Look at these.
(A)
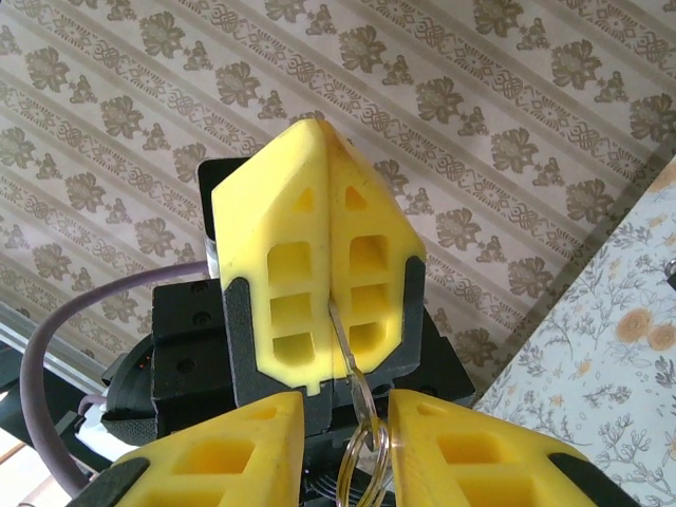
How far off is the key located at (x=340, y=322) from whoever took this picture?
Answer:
10.0 centimeters or so.
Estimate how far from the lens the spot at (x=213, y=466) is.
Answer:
Its depth is about 7.3 centimeters.
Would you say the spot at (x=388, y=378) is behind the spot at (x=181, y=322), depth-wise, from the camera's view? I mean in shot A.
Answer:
no
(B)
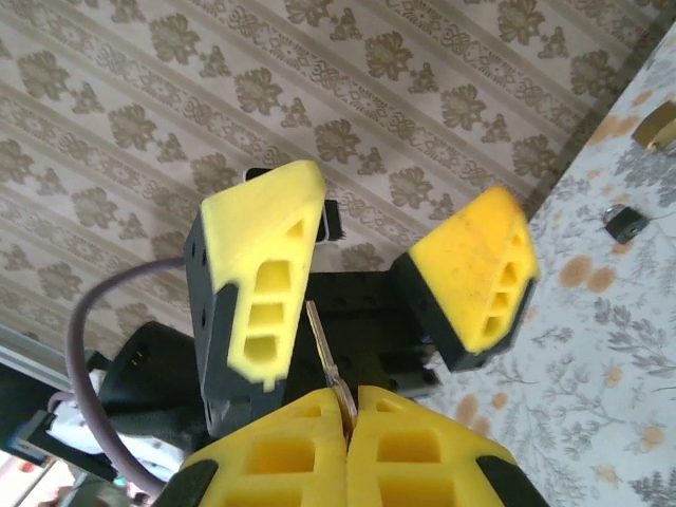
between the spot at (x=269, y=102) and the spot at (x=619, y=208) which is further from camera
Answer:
It's the spot at (x=269, y=102).
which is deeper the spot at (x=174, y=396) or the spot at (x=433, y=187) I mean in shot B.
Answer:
The spot at (x=433, y=187) is the farther one.
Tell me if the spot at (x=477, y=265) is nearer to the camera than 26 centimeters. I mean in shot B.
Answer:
yes
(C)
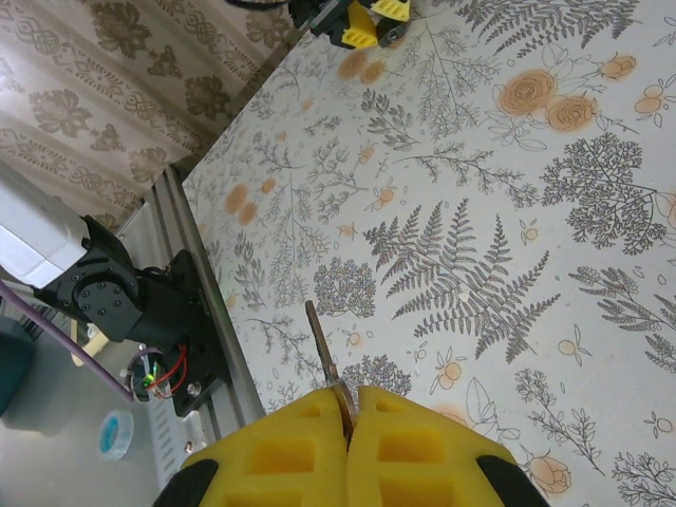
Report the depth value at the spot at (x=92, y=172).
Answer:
Depth: 61.9 centimeters.
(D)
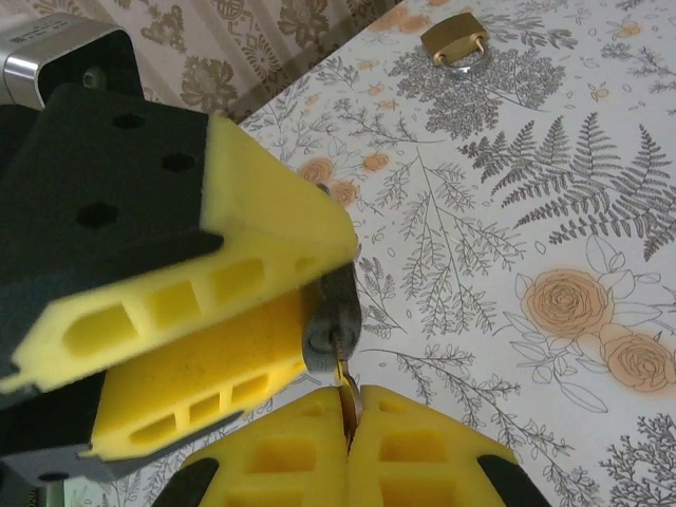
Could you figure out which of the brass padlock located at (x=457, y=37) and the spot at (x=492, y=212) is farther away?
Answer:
The brass padlock located at (x=457, y=37) sits farther back.
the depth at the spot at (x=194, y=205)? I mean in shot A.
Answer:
It's roughly 66.8 centimeters from the lens.
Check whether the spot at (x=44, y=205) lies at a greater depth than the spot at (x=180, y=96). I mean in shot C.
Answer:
no
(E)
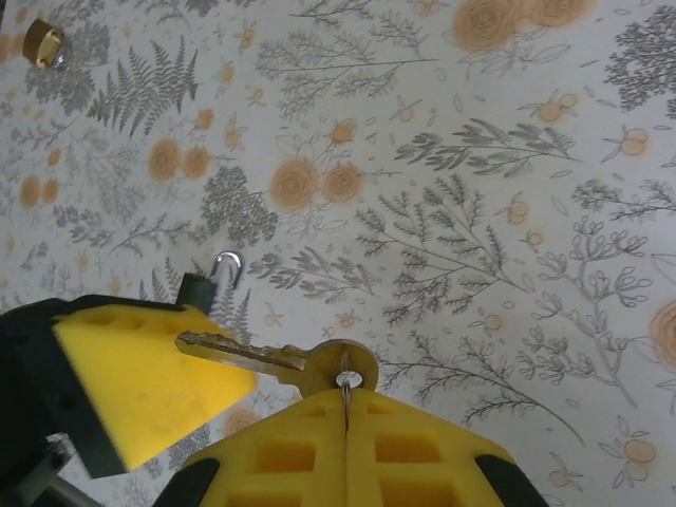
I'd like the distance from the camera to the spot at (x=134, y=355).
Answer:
Around 13.0 centimeters.
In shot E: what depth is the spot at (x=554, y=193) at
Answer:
23.8 centimeters.
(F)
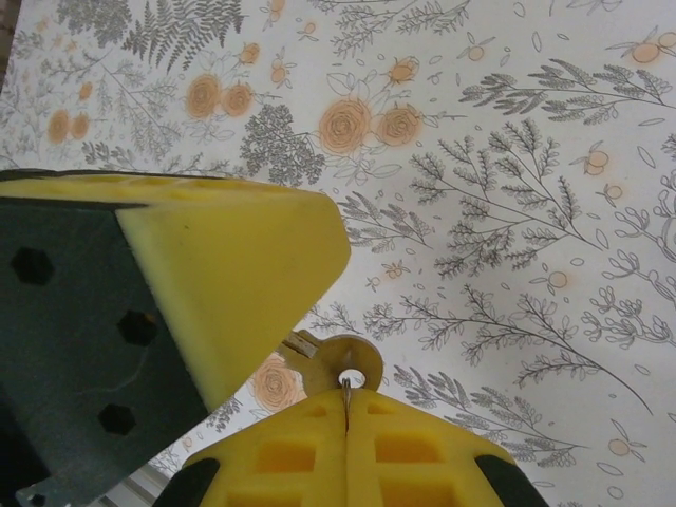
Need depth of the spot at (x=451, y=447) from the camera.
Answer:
Estimated at 6.6 centimeters.
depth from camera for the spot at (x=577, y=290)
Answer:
Roughly 22.3 centimeters.
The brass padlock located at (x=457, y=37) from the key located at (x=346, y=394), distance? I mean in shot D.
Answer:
That's roughly 34.8 centimeters.
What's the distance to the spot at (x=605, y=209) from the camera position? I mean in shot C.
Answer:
The depth is 23.9 centimeters.
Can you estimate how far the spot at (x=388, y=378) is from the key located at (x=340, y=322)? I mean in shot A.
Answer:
My estimate is 2.6 centimeters.
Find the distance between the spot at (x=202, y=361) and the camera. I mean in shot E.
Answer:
Its depth is about 12.9 centimeters.
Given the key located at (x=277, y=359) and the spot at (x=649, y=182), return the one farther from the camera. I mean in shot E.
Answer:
The spot at (x=649, y=182) is the more distant one.
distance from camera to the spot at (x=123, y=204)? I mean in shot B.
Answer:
Roughly 63.8 centimeters from the viewpoint.
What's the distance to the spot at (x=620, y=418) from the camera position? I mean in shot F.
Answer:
It's 21.0 centimeters away.
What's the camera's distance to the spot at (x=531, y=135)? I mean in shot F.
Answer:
Roughly 24.0 centimeters.
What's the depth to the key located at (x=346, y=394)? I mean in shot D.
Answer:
About 8.5 centimeters.
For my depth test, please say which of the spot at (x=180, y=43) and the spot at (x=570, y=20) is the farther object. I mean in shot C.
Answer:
Probably the spot at (x=180, y=43).
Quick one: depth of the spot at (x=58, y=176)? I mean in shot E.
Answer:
Close to 45.0 centimeters.
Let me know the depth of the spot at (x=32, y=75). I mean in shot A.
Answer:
Somewhere near 65.1 centimeters.
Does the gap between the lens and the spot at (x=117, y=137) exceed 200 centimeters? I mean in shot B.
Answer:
no
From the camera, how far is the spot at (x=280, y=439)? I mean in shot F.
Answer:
Estimated at 7.1 centimeters.
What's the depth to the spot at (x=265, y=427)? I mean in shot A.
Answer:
Its depth is about 7.3 centimeters.
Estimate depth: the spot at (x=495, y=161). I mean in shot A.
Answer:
I'd say 61.6 centimeters.
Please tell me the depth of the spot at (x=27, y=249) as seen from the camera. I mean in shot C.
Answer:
I'd say 30.7 centimeters.
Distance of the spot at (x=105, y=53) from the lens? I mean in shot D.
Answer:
The spot at (x=105, y=53) sits about 12.6 centimeters away.
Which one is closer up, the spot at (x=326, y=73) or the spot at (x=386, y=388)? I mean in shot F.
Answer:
Looks like the spot at (x=386, y=388).
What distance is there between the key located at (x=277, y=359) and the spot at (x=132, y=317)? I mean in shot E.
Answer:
~6.2 centimeters
